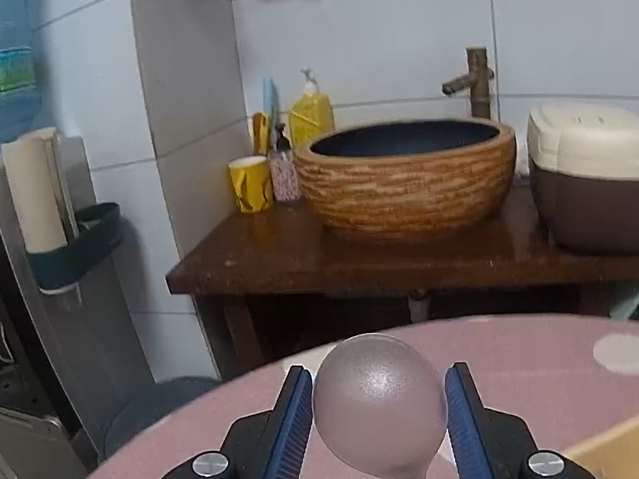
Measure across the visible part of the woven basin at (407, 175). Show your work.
Real size ≈ 33.4 cm
Edges: (301, 185), (513, 177)
Size in pixels = √((513 − 301)² + (185 − 177)²) = 212 px
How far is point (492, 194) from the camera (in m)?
0.694
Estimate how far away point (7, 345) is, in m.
0.574
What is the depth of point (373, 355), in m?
0.122
